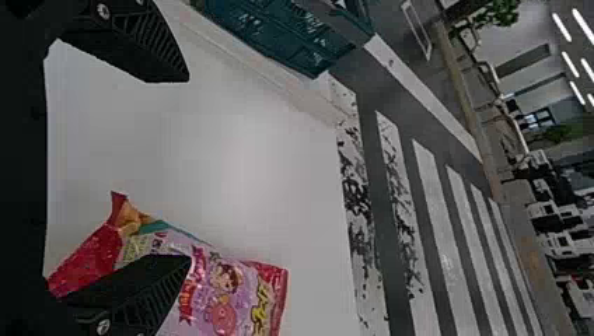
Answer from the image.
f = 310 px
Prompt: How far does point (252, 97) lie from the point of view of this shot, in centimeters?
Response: 50.1cm from the camera.

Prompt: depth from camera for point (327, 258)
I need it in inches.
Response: Maybe 19.7in.

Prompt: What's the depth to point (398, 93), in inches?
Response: About 139.4in from the camera.

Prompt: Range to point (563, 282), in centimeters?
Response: It's roughly 666.8cm from the lens.

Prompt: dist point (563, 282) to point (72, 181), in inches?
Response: 359.2in or so.

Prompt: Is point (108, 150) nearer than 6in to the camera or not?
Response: no

